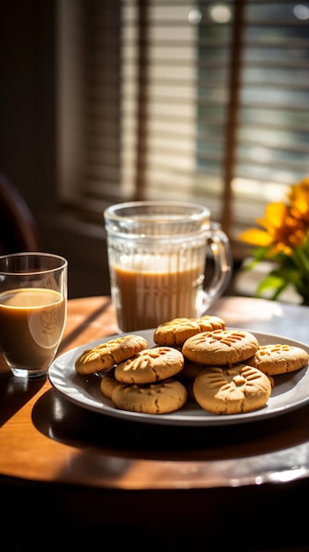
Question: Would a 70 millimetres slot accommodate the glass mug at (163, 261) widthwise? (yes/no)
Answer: No

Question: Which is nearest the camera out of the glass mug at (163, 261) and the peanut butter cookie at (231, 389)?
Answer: The peanut butter cookie

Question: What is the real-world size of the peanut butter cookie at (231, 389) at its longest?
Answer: 57 millimetres

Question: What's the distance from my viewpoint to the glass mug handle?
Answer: 1154 millimetres

